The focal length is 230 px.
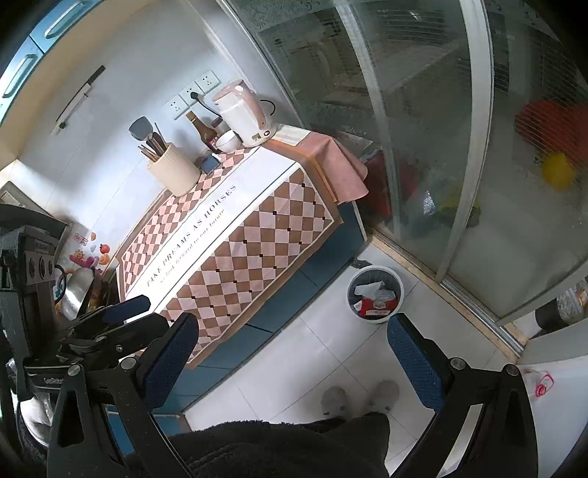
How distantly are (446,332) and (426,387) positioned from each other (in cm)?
113.7

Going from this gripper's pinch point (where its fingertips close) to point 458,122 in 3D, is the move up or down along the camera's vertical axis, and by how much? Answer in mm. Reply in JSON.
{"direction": "up", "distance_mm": 316}

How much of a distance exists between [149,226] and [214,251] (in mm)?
528

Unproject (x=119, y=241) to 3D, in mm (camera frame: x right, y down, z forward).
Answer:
(-861, -39, 889)

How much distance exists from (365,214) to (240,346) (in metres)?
0.956

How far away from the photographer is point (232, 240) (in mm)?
617

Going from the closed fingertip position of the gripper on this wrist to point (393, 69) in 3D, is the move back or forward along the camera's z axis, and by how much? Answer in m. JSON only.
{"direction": "forward", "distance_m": 0.231}

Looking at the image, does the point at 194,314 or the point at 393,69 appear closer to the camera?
the point at 393,69

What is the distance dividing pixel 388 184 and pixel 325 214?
0.293 meters

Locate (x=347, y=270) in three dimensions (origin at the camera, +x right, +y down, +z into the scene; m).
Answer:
(0.312, 0.121, 1.247)

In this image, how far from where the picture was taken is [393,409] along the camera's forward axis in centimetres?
78.8

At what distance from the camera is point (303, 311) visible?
1230 mm

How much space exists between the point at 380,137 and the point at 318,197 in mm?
291

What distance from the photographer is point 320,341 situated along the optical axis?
3.639ft

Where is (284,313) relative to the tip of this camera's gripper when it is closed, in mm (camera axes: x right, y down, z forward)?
(-38, 281, 964)

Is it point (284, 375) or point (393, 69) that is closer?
point (393, 69)

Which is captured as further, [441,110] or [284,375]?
[284,375]

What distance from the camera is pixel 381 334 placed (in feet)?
3.315

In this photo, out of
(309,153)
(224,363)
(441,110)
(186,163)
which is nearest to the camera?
(441,110)

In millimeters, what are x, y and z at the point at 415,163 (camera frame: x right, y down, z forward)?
(377, -261, 586)

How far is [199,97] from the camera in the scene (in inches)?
29.82

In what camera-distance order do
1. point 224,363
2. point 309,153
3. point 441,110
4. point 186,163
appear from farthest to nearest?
1. point 224,363
2. point 186,163
3. point 309,153
4. point 441,110

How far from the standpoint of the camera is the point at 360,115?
0.607m

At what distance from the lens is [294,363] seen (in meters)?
1.102

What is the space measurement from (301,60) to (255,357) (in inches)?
56.11

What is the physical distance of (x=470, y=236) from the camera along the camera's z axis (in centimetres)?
60.0

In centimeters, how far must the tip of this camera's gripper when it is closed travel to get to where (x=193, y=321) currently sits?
6.0
